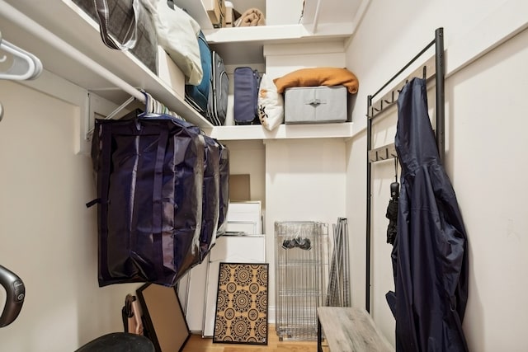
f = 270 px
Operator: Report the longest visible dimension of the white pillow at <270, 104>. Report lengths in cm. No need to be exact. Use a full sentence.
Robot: From one end to the other, the white pillow at <270, 104> is roughly 43 cm.
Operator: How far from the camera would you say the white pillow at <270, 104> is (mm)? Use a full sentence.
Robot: From the lens, the white pillow at <270, 104> is about 2066 mm away.
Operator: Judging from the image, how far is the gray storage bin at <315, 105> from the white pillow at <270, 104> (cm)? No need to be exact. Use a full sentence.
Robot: The segment joining the gray storage bin at <315, 105> and the white pillow at <270, 104> has a length of 34 cm.
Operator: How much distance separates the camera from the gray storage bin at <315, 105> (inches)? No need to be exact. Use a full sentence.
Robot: From the viewpoint of this photo, the gray storage bin at <315, 105> is 79 in away.
